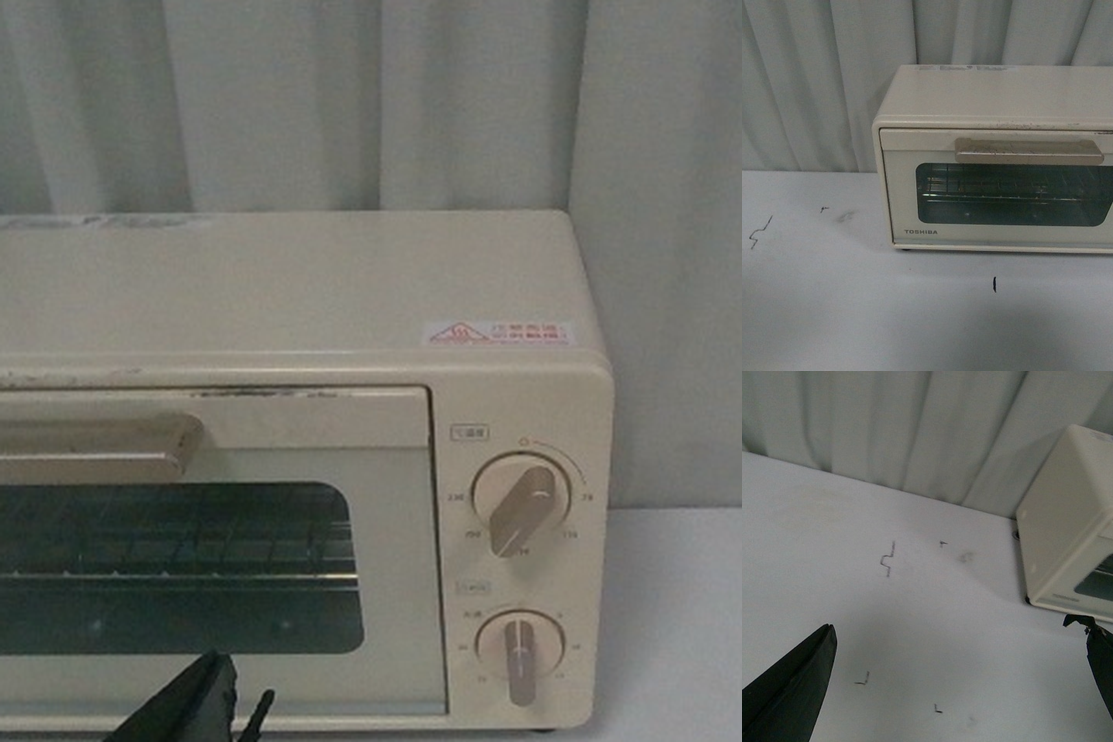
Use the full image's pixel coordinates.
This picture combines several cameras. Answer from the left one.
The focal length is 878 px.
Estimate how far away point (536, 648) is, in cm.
36.0
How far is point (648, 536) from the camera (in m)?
0.551
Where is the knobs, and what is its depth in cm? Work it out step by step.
Position in the image: (523, 510)
Edge pixels: (486, 522), (557, 466)
Apparent span = √((557 - 486)² + (522 - 466)²) = 90 px
Actual span ≈ 3.4 cm
Distance from the camera = focal length × actual span / apparent span = 878 × 3.4 / 90 = 33.2 cm
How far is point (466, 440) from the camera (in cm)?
30.8
